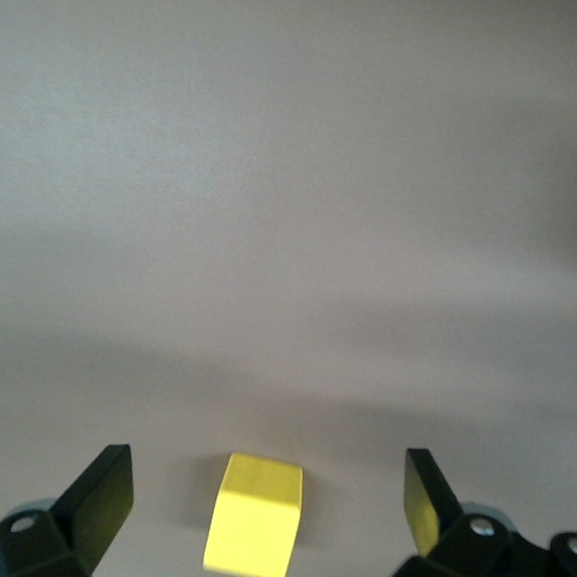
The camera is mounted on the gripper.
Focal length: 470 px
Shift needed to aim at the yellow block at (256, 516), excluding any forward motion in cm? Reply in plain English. For the TCP to aim directly at the yellow block at (256, 516), the required in-plane correction is 1.5 centimeters left and 8.2 centimeters down.
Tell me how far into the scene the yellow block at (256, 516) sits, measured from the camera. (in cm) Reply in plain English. The yellow block at (256, 516) is at a depth of 26.7 centimeters.
